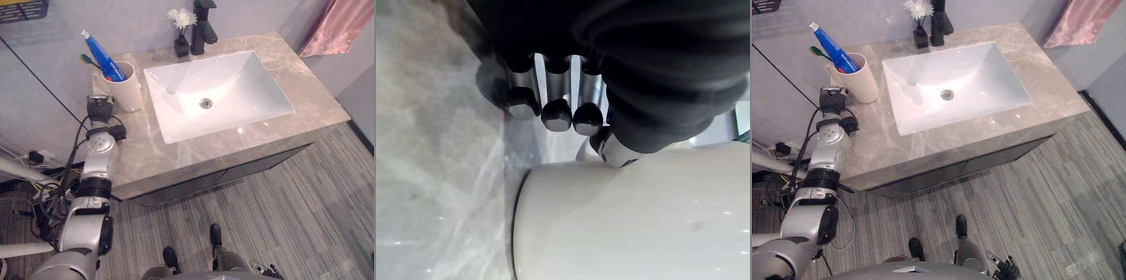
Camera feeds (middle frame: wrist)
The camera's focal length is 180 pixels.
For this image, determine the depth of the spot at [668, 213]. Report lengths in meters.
Roughly 0.093 meters

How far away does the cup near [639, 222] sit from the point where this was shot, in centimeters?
Roughly 9.5 centimeters

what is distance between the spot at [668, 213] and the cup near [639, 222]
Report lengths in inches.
Roughly 0.6 inches

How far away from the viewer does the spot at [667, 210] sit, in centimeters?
Roughly 9.4 centimeters

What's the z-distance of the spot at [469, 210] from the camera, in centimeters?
Roughly 7.9 centimeters

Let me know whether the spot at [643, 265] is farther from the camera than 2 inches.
Yes

